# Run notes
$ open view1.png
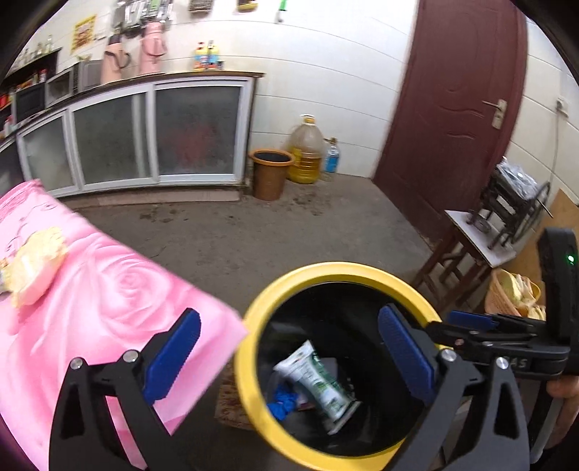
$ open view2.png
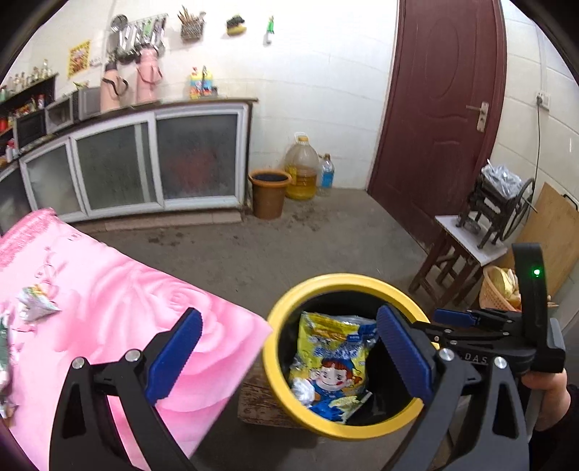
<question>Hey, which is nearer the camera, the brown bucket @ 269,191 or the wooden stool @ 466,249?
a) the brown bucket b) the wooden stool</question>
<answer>b) the wooden stool</answer>
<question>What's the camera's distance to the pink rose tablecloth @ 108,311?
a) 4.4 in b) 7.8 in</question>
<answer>b) 7.8 in</answer>
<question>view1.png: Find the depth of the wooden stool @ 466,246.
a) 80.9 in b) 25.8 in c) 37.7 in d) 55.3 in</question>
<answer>b) 25.8 in</answer>
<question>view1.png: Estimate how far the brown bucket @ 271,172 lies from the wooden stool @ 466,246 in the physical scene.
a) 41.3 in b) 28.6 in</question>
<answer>a) 41.3 in</answer>
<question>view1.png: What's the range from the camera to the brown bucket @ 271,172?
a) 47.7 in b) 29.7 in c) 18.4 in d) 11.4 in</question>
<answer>a) 47.7 in</answer>
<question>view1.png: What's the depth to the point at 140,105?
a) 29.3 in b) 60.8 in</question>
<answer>a) 29.3 in</answer>
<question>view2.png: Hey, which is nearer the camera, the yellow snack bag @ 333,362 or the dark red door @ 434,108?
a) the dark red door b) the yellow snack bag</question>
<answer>b) the yellow snack bag</answer>
